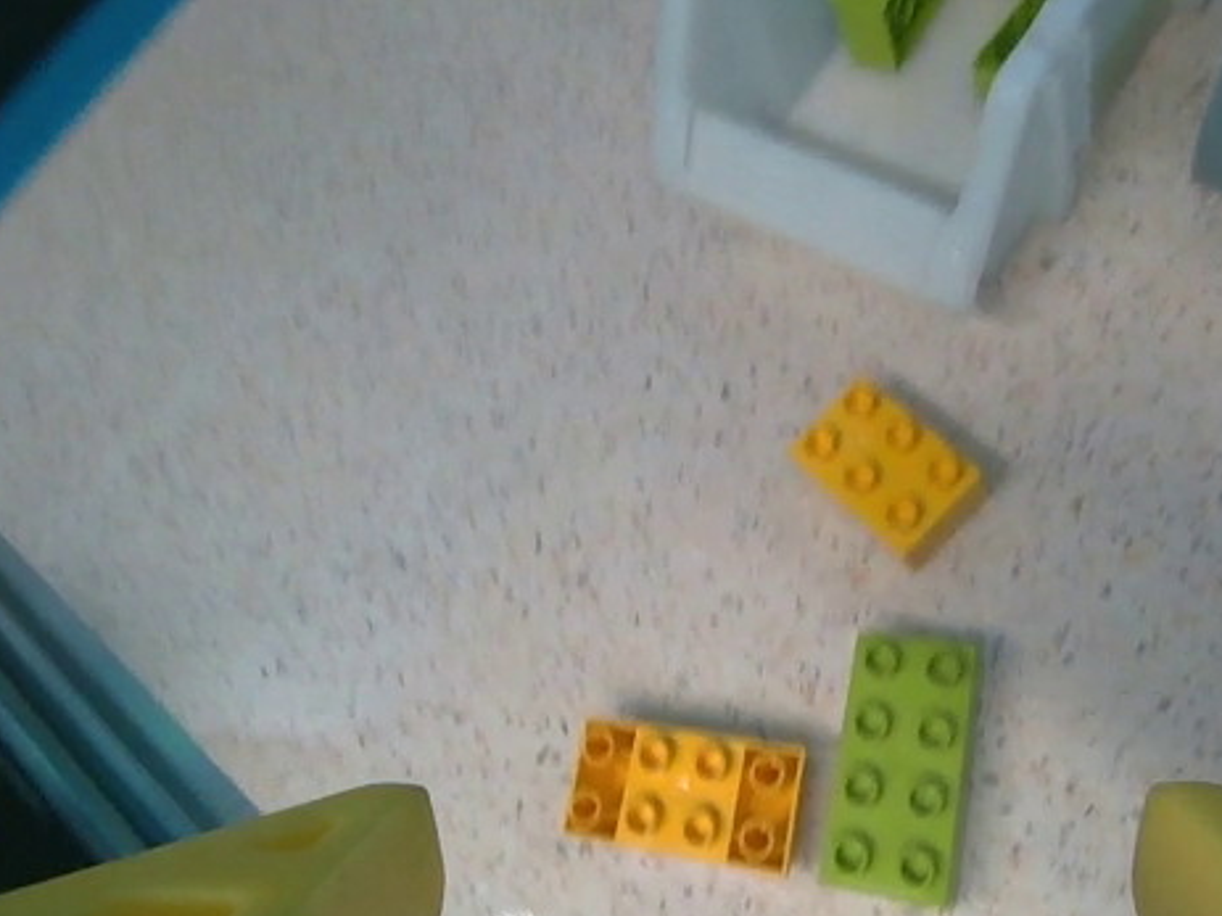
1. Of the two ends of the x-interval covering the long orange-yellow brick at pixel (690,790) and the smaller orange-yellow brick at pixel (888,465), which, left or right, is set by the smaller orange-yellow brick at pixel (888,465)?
Right
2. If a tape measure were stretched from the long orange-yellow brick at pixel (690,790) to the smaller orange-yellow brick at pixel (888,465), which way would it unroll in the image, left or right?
Right
